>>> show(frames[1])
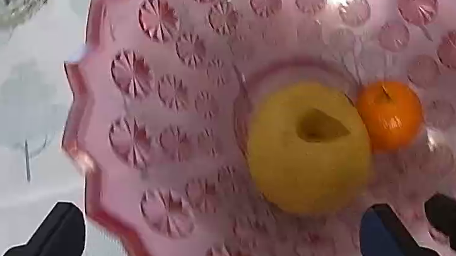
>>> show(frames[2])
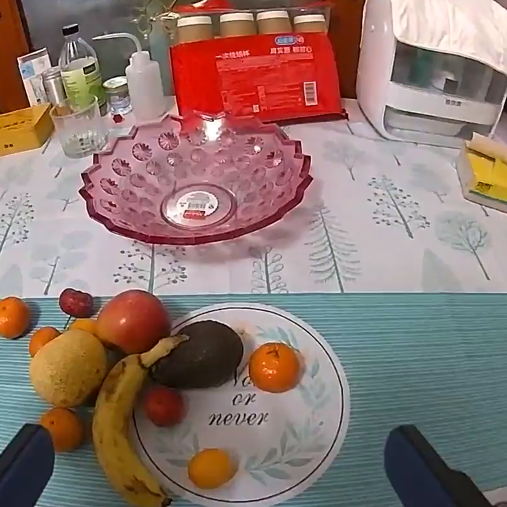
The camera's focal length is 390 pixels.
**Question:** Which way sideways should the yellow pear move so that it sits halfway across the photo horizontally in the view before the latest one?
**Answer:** Left

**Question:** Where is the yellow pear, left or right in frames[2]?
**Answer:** Left

